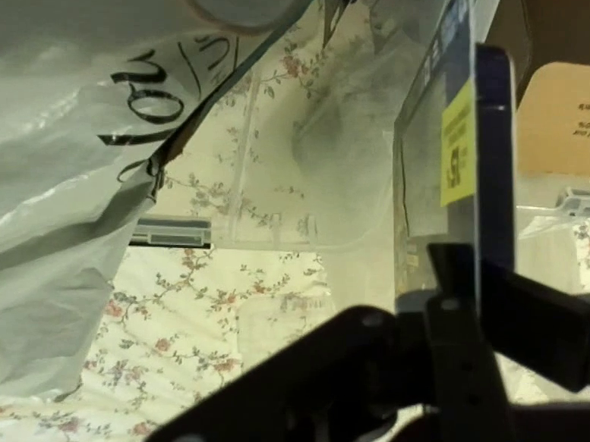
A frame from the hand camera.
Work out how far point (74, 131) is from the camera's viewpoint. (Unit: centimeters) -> about 23.7 cm
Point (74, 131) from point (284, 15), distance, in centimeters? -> about 10.1 cm
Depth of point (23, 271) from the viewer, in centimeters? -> about 28.2 cm
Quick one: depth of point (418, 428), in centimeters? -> about 9.1 cm
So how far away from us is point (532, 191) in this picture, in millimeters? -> about 428 mm
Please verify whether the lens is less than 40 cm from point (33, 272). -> yep
